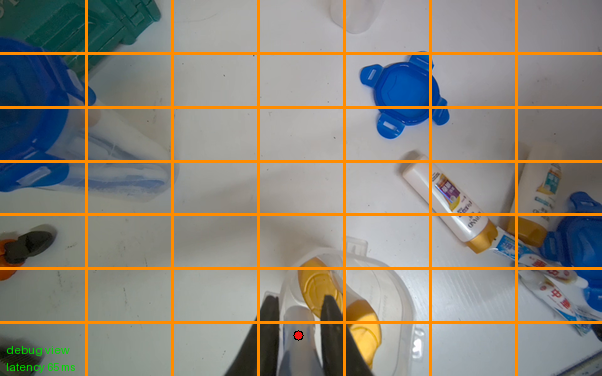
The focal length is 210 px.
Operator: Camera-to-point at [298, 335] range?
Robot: 77 mm.
